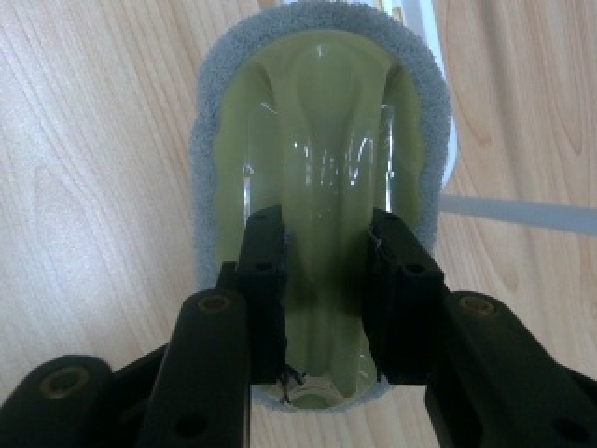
Q1. Please report the distance between the lens and the spot at (x=420, y=109). In m, please.
A1. 0.113

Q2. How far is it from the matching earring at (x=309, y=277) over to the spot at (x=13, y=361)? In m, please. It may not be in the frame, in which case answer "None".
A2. None

Q3. please estimate depth for the spot at (x=43, y=70)
In m, please.
A3. 0.168

Q4. I want to know how far the translucent green scrubber at (x=325, y=140) is from the camera. In m, please. It may not be in the frame, in which case answer "None".
A4. 0.093

